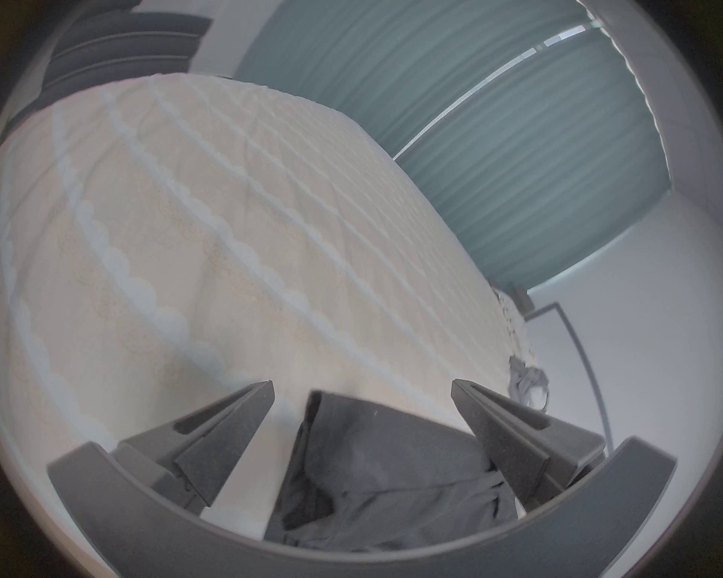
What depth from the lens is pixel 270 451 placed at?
0.304 feet

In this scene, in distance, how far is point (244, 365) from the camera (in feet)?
0.358

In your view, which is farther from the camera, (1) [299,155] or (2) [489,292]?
(2) [489,292]

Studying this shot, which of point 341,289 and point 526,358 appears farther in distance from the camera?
point 526,358

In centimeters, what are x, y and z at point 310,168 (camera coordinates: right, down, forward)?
(-8.3, -19.7, 28.3)

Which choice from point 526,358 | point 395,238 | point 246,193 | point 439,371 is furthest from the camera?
point 526,358

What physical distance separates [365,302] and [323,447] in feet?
0.491

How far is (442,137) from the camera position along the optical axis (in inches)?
42.91

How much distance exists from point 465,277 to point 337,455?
2.544ft

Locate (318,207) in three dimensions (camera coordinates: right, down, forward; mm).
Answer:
(-56, -108, 244)

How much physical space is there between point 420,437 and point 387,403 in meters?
0.055

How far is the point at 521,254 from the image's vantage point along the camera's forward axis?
1424 millimetres

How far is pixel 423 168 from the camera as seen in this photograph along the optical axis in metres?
1.253

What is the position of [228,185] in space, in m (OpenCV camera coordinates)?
(-0.131, -0.103, 0.157)

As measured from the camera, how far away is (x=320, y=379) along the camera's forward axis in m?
0.142

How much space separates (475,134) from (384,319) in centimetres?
155.0

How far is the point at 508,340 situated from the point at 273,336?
120.6cm

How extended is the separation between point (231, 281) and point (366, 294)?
14.7 centimetres

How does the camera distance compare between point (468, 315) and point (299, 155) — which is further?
point (468, 315)

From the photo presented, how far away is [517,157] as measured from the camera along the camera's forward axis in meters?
0.992

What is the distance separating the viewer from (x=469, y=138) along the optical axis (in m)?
1.037

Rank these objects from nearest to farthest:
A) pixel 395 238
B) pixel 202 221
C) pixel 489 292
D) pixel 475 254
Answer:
1. pixel 202 221
2. pixel 395 238
3. pixel 489 292
4. pixel 475 254

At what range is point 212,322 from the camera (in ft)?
0.347
